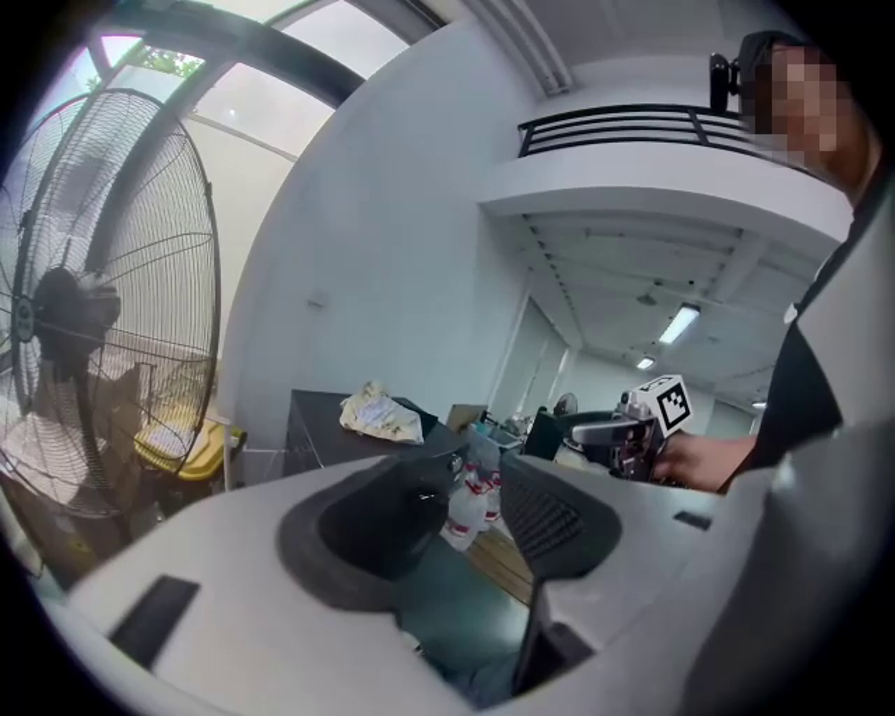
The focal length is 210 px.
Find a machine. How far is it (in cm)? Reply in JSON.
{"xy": [327, 427], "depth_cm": 59.2}
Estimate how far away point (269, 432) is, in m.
0.871
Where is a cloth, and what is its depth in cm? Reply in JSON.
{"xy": [374, 413], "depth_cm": 69.8}
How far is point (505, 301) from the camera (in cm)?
215.4
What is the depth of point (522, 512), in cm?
6.9
